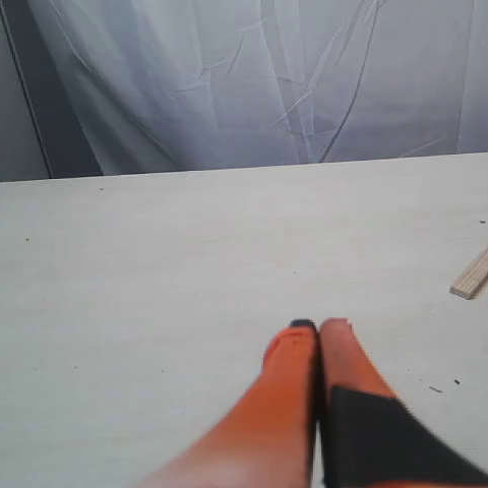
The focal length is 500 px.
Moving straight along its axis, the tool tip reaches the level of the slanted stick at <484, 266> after 33.3 centimeters.
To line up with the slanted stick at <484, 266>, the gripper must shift right.
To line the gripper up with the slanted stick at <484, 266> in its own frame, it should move 16.0 centimeters right and 13.7 centimeters down.
